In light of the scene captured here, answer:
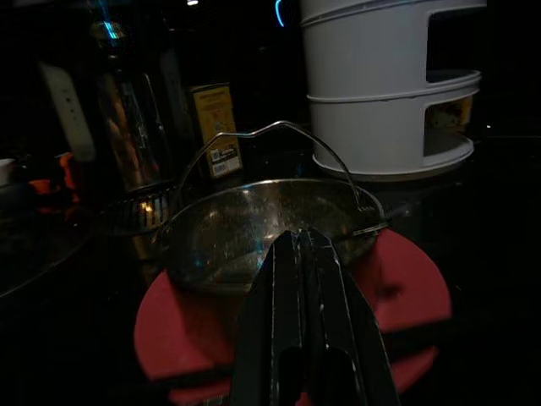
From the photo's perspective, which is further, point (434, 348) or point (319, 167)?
point (319, 167)

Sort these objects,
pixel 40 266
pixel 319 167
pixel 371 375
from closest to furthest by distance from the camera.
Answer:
pixel 371 375
pixel 40 266
pixel 319 167

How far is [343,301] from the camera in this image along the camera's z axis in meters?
0.07

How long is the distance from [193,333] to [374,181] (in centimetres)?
32.2

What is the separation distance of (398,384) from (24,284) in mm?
317

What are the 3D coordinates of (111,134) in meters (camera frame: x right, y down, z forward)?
(-0.185, -0.076, 0.391)

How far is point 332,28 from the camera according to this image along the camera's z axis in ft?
1.35

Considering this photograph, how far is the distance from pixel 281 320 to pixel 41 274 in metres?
0.33

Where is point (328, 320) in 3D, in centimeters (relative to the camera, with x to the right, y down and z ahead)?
(1.1, 2.4, 6.8)

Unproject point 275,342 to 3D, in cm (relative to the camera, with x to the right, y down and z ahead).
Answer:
(0.0, 2.7, 6.5)

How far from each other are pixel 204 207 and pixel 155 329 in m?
0.08

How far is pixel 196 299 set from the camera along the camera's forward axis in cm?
17.1

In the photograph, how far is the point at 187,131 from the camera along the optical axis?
0.46 m

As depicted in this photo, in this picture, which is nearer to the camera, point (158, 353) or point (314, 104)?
point (158, 353)

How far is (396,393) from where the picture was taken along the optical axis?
61mm

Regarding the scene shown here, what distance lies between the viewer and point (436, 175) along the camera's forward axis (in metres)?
0.44

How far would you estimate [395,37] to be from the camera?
38.3 cm

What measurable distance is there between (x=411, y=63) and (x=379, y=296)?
290 millimetres

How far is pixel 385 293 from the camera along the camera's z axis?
0.733 ft

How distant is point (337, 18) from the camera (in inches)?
15.89

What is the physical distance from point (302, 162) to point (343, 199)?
340mm

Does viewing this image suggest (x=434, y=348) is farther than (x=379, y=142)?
No

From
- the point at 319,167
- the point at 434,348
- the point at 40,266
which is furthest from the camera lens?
the point at 319,167
